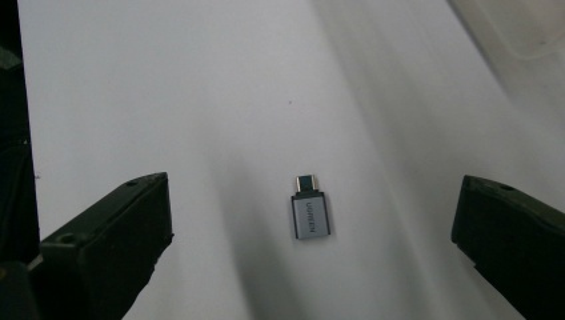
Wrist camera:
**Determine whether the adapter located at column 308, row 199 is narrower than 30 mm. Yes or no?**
yes

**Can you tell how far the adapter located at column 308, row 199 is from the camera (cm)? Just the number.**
12

